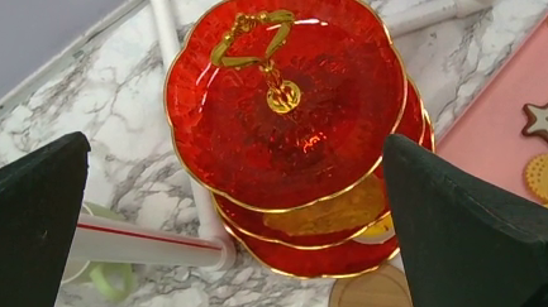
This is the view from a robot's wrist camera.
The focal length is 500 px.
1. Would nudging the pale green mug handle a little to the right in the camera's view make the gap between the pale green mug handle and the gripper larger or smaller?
smaller
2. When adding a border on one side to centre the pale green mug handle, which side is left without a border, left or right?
right
